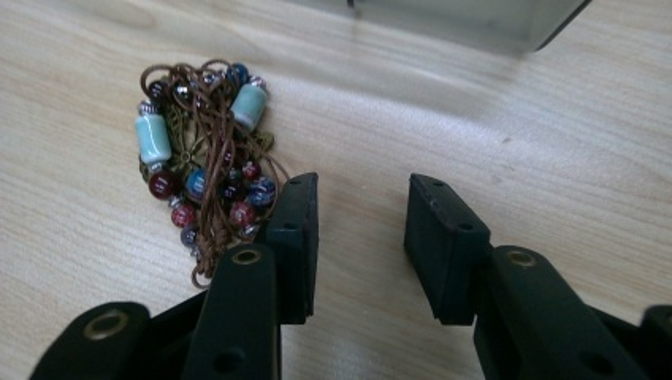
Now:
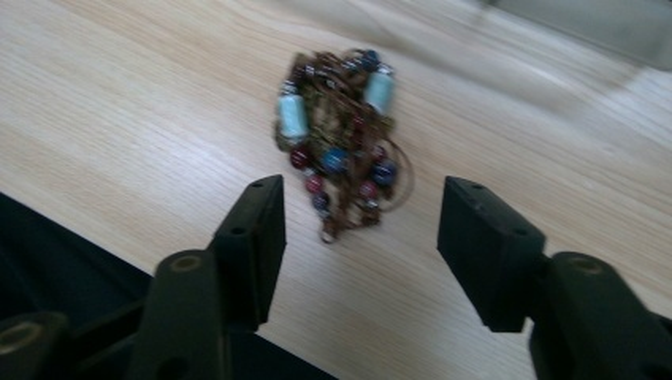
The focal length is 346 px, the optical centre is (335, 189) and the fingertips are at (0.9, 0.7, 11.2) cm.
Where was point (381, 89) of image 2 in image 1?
[247, 98]
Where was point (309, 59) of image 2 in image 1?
[168, 75]
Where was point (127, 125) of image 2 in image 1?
out of view
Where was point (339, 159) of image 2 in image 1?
[206, 179]
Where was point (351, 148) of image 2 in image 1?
[219, 166]
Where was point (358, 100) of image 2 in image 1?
[221, 110]
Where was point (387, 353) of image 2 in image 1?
out of view
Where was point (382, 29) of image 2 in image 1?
[253, 46]
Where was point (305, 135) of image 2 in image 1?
[167, 158]
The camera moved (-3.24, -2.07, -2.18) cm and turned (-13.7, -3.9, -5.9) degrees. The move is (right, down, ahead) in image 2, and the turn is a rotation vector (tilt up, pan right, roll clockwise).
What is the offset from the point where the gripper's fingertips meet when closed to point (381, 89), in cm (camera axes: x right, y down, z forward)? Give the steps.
Match in image 1: (247, 98)
Lens distortion: small
With the camera's turn undone = (247, 98) rotated by (13.7, 3.9, 5.9) degrees = (279, -5)
Parallax in x = 279 - 381 = -102 px
Pixels from centre = 279 - 335 = -56 px
Depth = (focal length × move right - pixels from centre × move ahead) / parallax = (346 × (-3.24) - (-56) × (-2.18)) / (-102) = (-1121.04 - 122.08) / (-102) = -1243.12 / (-102) = 12.2 cm
Right of the camera = (x - centre x) × depth / focal length = (381 - 335) × 12.2 / 346 = 1.6 cm
Down from the camera = (y - centre y) × depth / focal length = (89 - 189) × 12.2 / 346 = -3.5 cm
From the fingertips = (right, down, depth) - fingertips = (1.6, -3.5, 12.2) - (0.9, 0.7, 11.2) = (0.7, -4.2, 1.0) cm
Between the fingers? no
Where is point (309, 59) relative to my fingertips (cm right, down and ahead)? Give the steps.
Match in image 1: (168, 75)
Lens distortion: small
With the camera's turn undone = (168, 75) rotated by (13.7, 3.9, 5.9) degrees = (196, -39)
Parallax in x = 196 - 309 = -113 px
Pixels from centre = 196 - 335 = -139 px
Depth = (focal length × move right - pixels from centre × move ahead) / parallax = (346 × (-3.24) - (-139) × (-2.18)) / (-113) = (-1121.04 - 303.02) / (-113) = -1424.06 / (-113) = 12.6 cm
Right of the camera = (x - centre x) × depth / focal length = (309 - 335) × 12.6 / 346 = -0.9 cm
Down from the camera = (y - centre y) × depth / focal length = (59 - 189) × 12.6 / 346 = -4.7 cm
From the fingertips = (right, down, depth) - fingertips = (-0.9, -4.7, 12.6) - (0.9, 0.7, 11.2) = (-1.8, -5.4, 1.4) cm
Between the fingers? no
